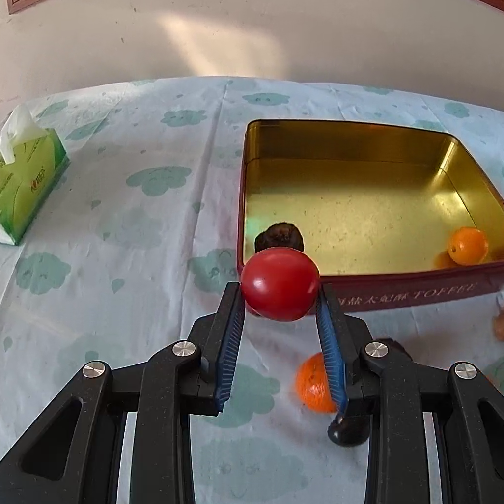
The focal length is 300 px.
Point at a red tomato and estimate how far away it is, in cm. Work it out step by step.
Pixel: (281, 280)
Endpoints: (242, 270), (317, 295)
Span in pixels = sqrt((317 - 242)^2 + (295 - 270)^2) = 79 px
True span: about 2.9 cm
Depth = focal length * true span / span in pixels = 300 * 2.9 / 79 = 11.0 cm
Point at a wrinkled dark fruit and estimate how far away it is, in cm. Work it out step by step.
Pixel: (283, 233)
Endpoints: (256, 237), (301, 237)
Span in pixels = 301 - 256 = 45 px
True span: about 3.3 cm
Depth = focal length * true span / span in pixels = 300 * 3.3 / 45 = 22.0 cm
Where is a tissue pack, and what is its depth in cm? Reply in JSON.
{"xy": [35, 160], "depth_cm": 24.5}
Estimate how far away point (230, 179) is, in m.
0.297
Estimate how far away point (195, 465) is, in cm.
12.7
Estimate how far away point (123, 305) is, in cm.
19.7
